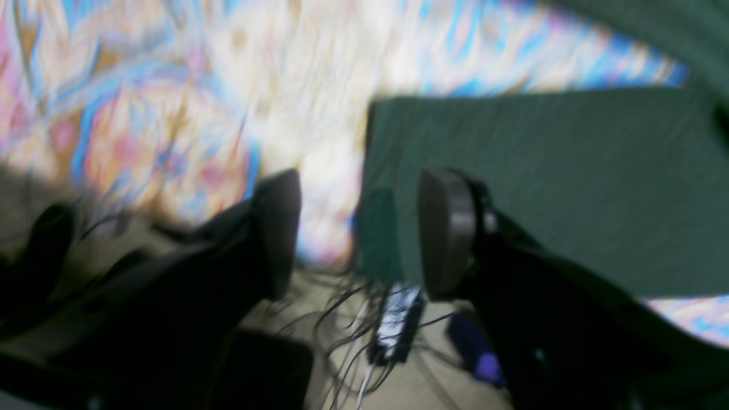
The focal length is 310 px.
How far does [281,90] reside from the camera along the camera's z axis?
0.514 feet

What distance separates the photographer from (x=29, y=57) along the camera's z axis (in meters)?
0.142

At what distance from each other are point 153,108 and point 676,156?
301 millimetres

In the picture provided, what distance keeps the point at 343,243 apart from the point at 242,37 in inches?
4.67

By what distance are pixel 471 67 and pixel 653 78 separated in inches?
4.44

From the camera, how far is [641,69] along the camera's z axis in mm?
178

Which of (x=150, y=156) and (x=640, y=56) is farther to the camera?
(x=640, y=56)

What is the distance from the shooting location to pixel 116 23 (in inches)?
5.66

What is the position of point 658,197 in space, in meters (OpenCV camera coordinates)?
(0.183, -0.006, 0.195)

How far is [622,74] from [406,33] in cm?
12.9

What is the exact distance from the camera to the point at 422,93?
16.6cm

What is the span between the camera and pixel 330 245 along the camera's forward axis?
18.2cm

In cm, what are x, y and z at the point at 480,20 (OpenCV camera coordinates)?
(5.8, -10.0, 16.4)

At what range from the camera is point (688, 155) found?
191mm

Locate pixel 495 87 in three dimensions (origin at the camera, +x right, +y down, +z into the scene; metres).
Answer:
(0.069, -0.067, 0.171)

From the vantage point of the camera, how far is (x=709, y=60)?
182mm

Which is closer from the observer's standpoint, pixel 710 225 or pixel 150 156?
pixel 150 156

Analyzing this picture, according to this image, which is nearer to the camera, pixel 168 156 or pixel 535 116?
pixel 168 156

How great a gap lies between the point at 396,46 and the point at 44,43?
168mm

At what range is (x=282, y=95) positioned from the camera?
0.515 ft

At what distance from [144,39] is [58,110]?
2.13 inches
